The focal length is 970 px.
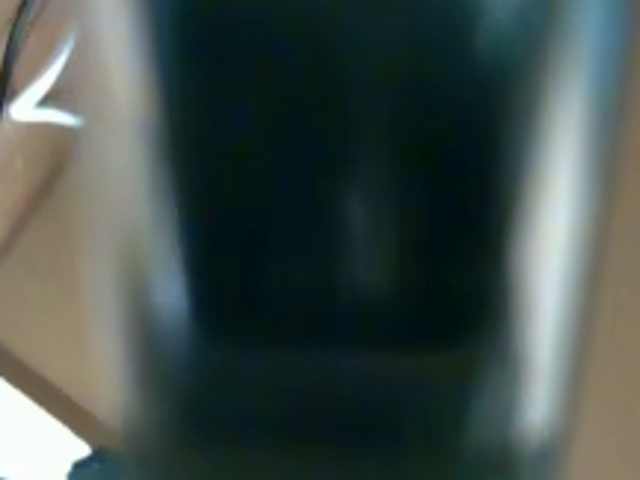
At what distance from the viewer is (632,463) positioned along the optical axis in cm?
90.9

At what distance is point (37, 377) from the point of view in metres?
0.899

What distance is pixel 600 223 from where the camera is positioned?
0.862m

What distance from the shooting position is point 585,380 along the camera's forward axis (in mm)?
895

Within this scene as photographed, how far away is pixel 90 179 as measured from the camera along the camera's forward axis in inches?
33.92

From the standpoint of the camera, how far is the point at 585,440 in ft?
2.980

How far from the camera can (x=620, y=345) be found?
886 mm
